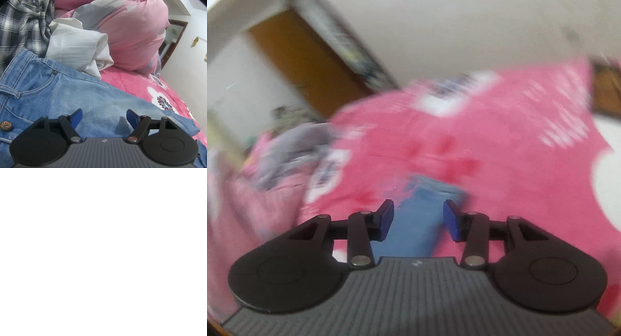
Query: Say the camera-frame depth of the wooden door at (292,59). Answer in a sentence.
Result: The camera is 1631 mm from the wooden door at (292,59).
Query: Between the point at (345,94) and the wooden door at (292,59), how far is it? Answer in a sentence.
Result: I get 822 mm.
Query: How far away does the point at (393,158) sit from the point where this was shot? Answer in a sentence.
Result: The point at (393,158) sits about 405 mm away.
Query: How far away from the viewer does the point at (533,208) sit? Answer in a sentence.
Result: It's about 175 mm away.
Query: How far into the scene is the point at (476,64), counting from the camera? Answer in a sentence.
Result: The camera is 1145 mm from the point at (476,64).
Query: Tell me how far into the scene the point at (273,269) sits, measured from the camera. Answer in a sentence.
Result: It's about 42 mm away.
